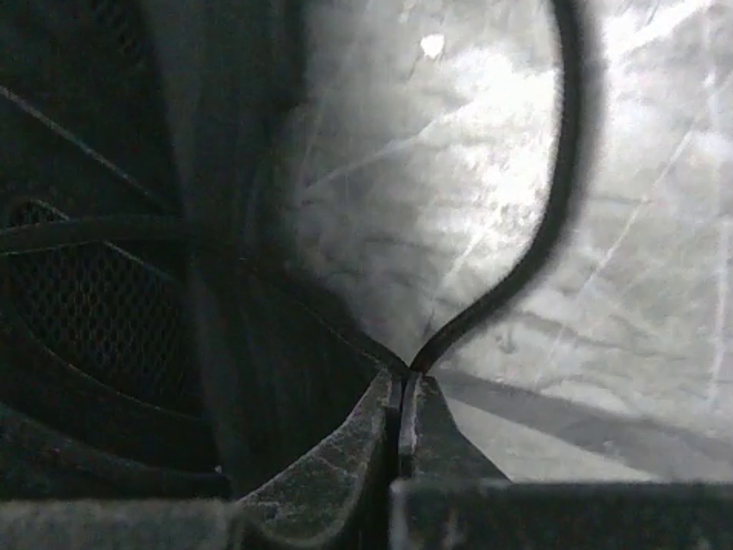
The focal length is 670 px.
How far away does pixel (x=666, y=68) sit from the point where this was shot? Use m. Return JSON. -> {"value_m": 0.098}
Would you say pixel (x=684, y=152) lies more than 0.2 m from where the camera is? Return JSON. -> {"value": false}
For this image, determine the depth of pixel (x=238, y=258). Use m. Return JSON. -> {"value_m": 0.152}
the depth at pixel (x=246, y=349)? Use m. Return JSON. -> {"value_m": 0.146}
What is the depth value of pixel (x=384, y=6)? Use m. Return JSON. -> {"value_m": 0.122}
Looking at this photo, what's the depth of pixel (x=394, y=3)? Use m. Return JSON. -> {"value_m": 0.120}
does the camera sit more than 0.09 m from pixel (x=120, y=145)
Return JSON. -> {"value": true}
